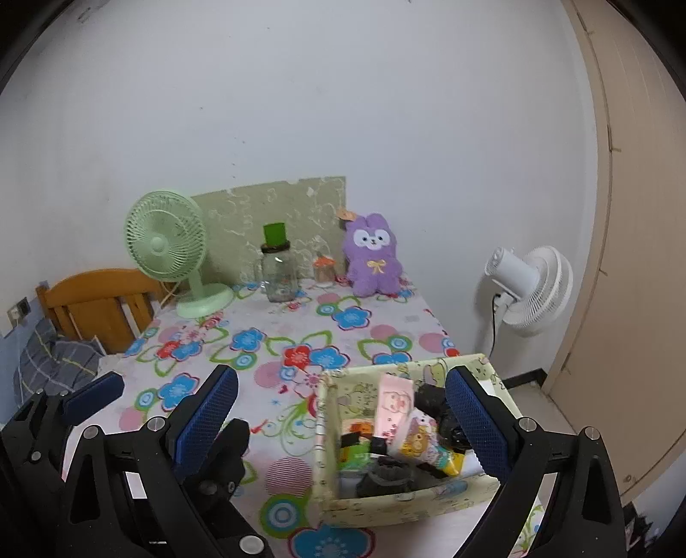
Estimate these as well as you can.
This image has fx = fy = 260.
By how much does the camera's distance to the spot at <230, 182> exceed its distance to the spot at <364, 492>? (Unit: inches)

17.0 inches.

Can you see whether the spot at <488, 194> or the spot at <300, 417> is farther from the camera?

The spot at <488, 194>.

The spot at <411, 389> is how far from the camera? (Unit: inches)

10.8 inches.

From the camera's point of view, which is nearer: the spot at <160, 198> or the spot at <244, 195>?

The spot at <160, 198>.

